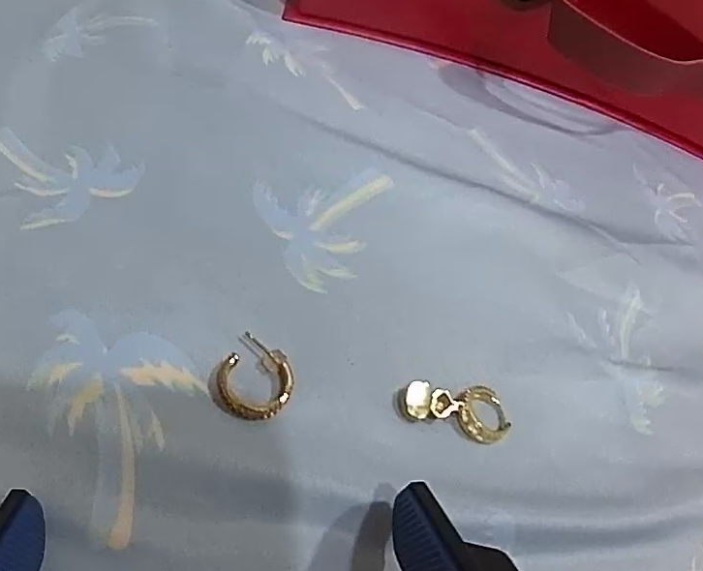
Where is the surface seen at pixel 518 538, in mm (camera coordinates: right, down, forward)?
(44, 60, 135)

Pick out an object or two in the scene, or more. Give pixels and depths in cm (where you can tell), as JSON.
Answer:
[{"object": "gold hoop", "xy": [256, 385]}, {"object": "gold charm earring", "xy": [457, 406], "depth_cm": 15.0}]

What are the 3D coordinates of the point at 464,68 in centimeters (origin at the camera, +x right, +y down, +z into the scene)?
(5.6, -10.1, 26.4)

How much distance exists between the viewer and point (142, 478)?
0.12 m

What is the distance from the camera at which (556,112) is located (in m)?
0.27

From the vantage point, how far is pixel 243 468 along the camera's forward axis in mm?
127

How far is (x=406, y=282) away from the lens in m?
0.17

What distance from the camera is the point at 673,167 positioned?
0.900ft

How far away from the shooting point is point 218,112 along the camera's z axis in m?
0.20

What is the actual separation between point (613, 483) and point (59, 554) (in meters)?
0.14

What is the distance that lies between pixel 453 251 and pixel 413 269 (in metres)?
0.02

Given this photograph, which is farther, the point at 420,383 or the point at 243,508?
the point at 420,383

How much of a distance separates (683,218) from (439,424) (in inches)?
7.09

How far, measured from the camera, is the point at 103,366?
0.13 metres

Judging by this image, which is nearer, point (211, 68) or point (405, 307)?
point (405, 307)

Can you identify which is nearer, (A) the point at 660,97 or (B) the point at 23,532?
(B) the point at 23,532

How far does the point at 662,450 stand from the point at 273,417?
0.12 meters

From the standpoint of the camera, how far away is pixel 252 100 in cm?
20.5
